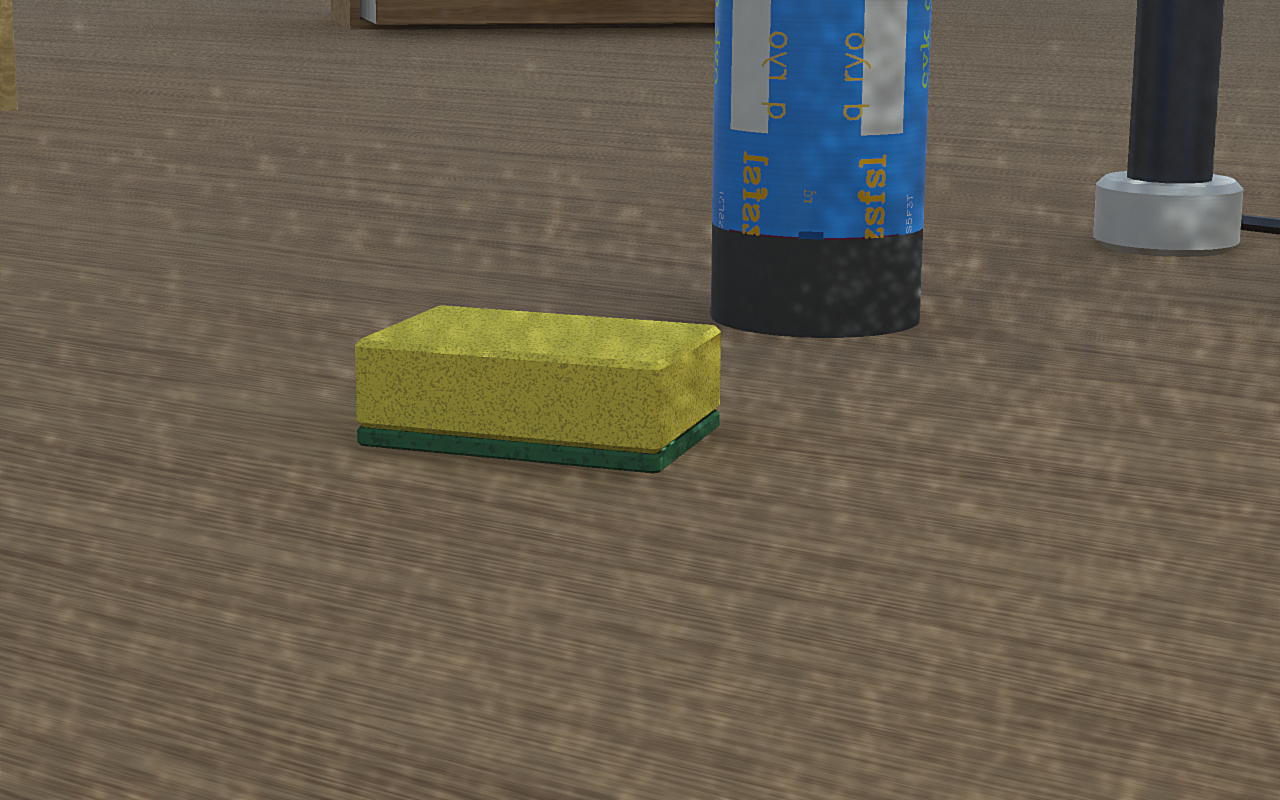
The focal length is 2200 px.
the sponge near (539,387) span - 12cm.
the sponge near (539,387) depth from viewpoint - 68cm.
